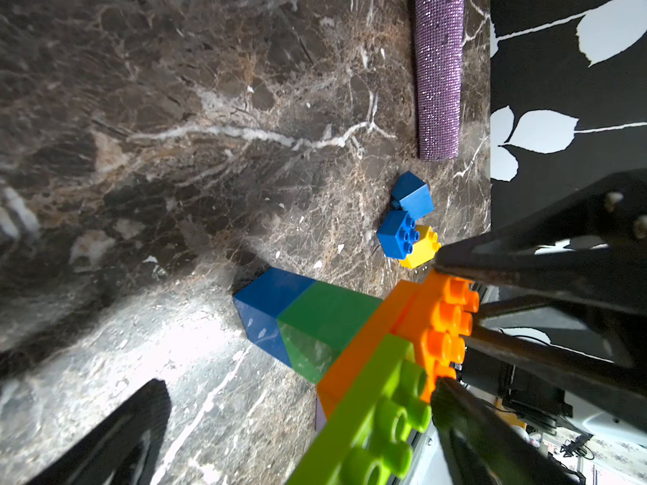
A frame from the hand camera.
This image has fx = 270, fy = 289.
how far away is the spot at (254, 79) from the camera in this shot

Around 14.7 cm.

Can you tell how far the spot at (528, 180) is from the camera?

Around 59.9 cm.

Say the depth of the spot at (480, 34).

Around 43.5 cm.

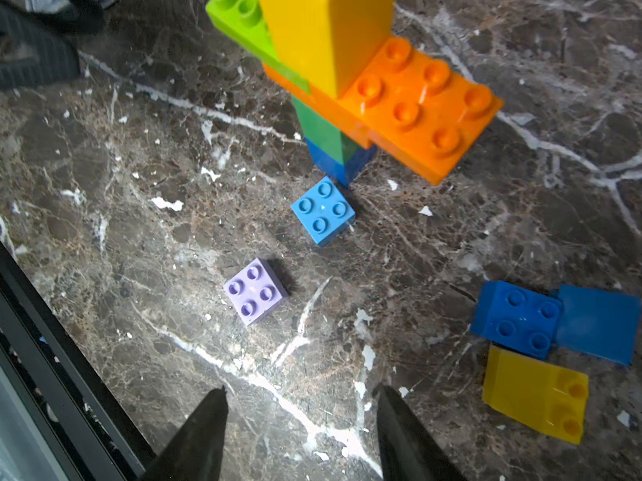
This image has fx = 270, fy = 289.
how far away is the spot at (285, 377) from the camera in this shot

Around 18.8 cm.

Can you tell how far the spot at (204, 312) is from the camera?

Around 20.2 cm.

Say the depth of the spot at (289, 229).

Around 20.3 cm.

